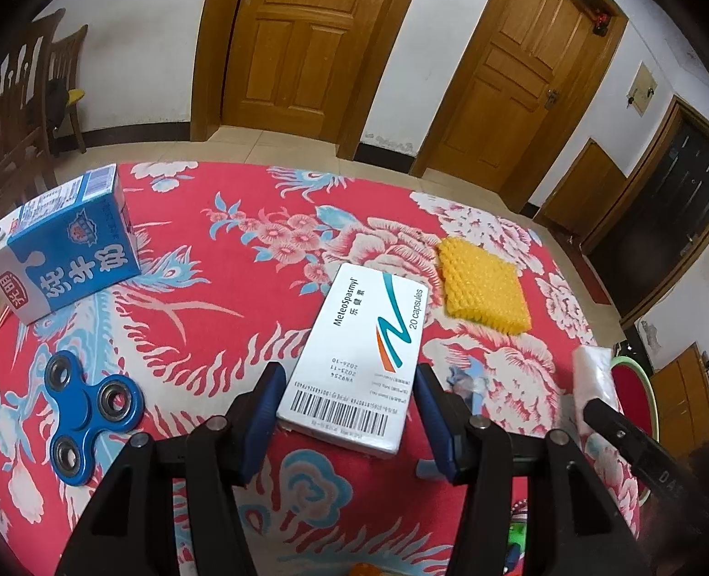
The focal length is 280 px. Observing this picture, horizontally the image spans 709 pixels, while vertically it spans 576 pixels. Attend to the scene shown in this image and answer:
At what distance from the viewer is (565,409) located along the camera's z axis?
16.4 centimetres

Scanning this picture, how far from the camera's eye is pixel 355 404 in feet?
0.336

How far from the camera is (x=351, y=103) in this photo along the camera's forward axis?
1.342 metres

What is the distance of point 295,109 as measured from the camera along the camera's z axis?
1437 millimetres

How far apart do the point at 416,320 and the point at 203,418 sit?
11.1cm

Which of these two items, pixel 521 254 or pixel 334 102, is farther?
pixel 334 102

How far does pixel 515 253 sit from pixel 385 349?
247 mm

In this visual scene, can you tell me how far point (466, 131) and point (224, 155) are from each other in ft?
4.933

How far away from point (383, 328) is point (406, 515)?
0.095 meters

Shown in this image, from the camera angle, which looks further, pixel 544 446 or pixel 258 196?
pixel 258 196

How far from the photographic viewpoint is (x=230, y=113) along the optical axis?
1407mm

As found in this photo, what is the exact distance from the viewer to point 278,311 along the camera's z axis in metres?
0.155

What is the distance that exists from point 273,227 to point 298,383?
0.129 m

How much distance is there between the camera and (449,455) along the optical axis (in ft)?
0.220

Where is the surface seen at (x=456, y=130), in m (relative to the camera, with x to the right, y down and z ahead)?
(0.676, -1.045, 1.570)

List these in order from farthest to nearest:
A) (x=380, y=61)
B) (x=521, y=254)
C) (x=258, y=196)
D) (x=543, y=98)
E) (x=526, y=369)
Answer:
(x=543, y=98) → (x=380, y=61) → (x=521, y=254) → (x=258, y=196) → (x=526, y=369)

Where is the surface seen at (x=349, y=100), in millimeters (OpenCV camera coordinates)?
(-29, -1098, 1385)

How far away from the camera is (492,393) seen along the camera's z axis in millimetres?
158

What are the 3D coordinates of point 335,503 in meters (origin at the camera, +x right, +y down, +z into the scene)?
(-0.008, 0.096, 0.099)

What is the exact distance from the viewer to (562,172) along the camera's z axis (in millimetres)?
1551

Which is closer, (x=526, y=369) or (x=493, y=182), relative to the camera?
(x=526, y=369)

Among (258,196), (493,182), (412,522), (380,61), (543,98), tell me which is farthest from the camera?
(493,182)

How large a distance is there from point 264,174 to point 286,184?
2.6cm
